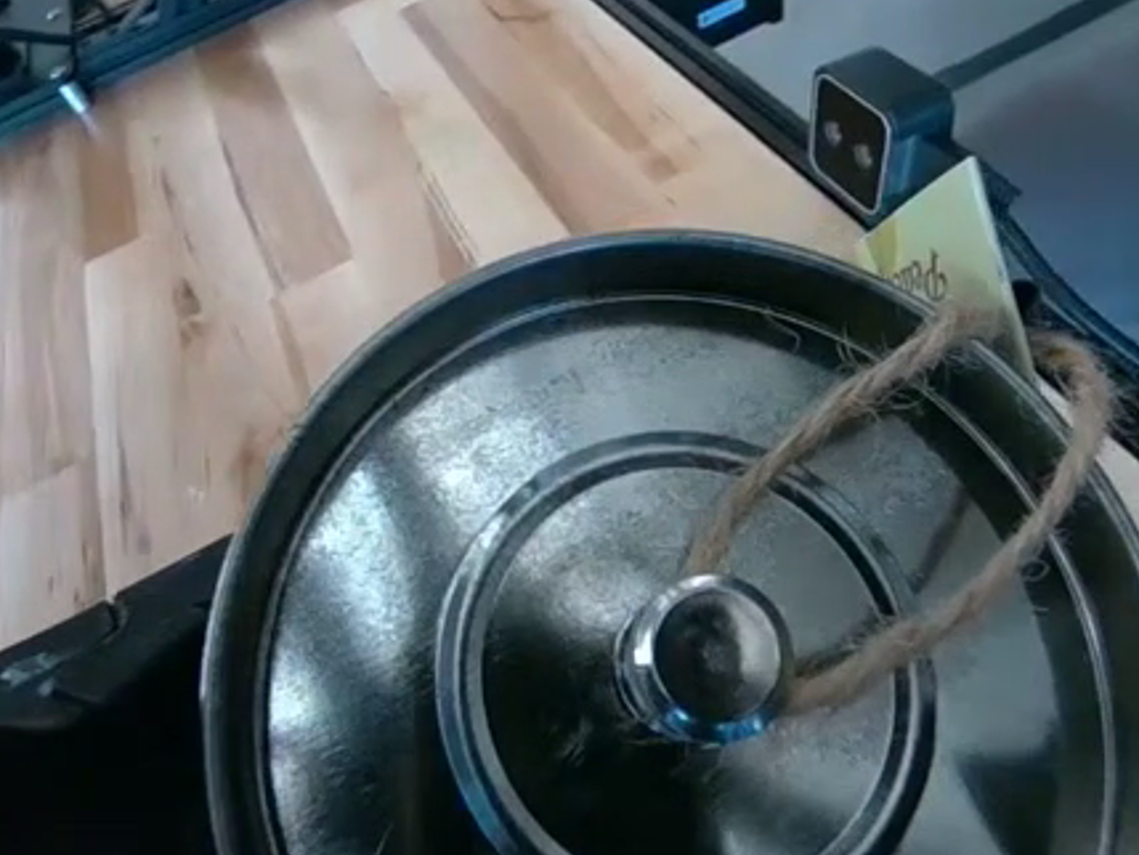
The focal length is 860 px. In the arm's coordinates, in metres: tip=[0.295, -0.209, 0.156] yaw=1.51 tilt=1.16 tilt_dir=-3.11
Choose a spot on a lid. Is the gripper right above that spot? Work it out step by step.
Lid: pixel (495, 697)
Going straight down, the gripper lands at: (648, 554)
Offset right in the image ~ -0.012 m
Offset up in the image ~ -0.031 m
Image right, in the arm's axes = (cos(yaw), sin(yaw)) = (cos(1.51), sin(1.51)) = (0.061, 0.998)
Image up, in the arm's axes = (-sin(yaw), cos(yaw)) = (-0.998, 0.061)
Move = offset right * image right + offset up * image up = -0.012 * (0.061, 0.998) + (-0.031) * (-0.998, 0.061) = (0.030, -0.014) m
Goal = tip + move = (0.295, -0.209) + (0.030, -0.014) = (0.325, -0.223) m
Distance to move = sqrt(0.030**2 + (-0.014)**2) = 0.033 m
Lined up (within 0.02 m)? 0.033 >= 0.02, so no
